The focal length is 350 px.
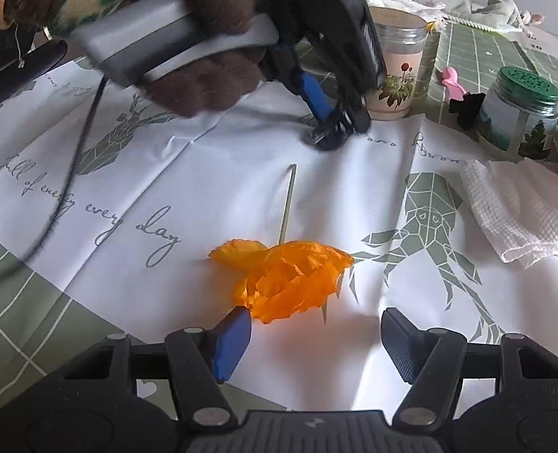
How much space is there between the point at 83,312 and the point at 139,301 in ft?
0.127

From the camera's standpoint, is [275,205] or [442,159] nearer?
[275,205]

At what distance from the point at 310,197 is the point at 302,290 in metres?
0.109

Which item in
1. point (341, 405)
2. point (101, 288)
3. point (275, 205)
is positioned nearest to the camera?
point (341, 405)

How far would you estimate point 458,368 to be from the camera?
6.7 centimetres

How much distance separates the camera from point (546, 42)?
64.1cm

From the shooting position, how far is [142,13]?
0.125 m

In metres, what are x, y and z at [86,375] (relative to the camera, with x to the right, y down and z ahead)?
(-0.048, 0.035, 0.071)

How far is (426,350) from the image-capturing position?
3.39 inches

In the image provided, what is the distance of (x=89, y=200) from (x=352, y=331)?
0.215 meters

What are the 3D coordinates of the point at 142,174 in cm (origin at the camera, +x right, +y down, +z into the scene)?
(-11.0, -4.1, 26.5)

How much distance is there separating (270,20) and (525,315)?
0.764 feet

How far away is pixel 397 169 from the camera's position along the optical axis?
26.4 centimetres

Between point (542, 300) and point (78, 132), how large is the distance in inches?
17.11

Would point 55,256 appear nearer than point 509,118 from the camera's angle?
Yes

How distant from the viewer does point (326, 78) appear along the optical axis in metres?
0.375

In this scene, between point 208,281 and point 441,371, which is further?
point 208,281

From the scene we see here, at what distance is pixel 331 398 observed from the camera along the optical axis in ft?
0.488

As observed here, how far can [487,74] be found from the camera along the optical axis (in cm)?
41.3

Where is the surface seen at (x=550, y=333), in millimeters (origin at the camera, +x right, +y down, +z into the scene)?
(160, 65, 156)

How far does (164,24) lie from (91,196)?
0.166 m

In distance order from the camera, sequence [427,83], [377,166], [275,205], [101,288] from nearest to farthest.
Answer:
[101,288]
[275,205]
[377,166]
[427,83]

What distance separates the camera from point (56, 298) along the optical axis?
0.189 m
